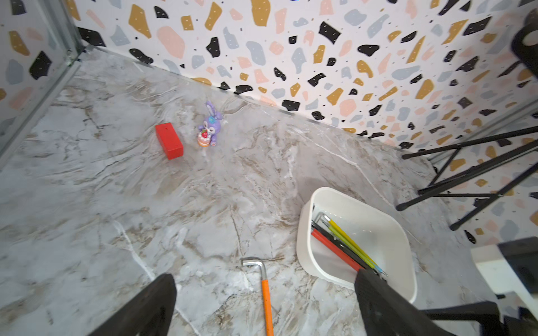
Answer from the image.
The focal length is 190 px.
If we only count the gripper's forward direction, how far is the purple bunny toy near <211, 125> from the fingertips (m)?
The approach-axis offset between the TCP and the purple bunny toy near <211, 125> is 0.306 m.

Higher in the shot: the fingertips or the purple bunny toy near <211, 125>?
The purple bunny toy near <211, 125> is higher in the shot.

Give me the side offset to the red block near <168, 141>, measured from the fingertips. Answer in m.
The left/right gap between the gripper fingers and the red block near <168, 141> measures 0.176 m left.

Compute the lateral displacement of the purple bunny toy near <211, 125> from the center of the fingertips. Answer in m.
To line the gripper up with the purple bunny toy near <211, 125>, it needs to move 0.106 m left.

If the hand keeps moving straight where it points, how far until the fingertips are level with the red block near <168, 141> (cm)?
The remaining forward travel before the fingers are even with the red block near <168, 141> is 27.0 cm.

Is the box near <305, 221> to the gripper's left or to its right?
With the gripper as reference, the box near <305, 221> sits to the right.

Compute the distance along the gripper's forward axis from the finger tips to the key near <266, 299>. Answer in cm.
Along where the gripper points, the separation between its tips and the key near <266, 299> is 12.3 cm.

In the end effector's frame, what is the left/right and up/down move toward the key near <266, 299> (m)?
To center the key near <266, 299> on the tool axis, the gripper moves 0.001 m right and 0.215 m down.

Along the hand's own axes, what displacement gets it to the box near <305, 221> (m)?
In the end effector's own frame, reaching the box near <305, 221> takes a move of 0.072 m right, 0.138 m down and 0.210 m forward.

